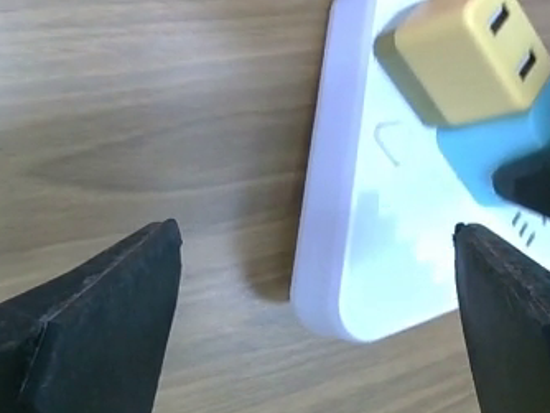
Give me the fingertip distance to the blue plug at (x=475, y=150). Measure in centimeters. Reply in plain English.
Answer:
Straight-line range from the fingertips to the blue plug at (x=475, y=150): 9.5 cm.
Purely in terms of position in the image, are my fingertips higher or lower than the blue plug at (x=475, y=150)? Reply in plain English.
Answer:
The fingertips are lower in the image.
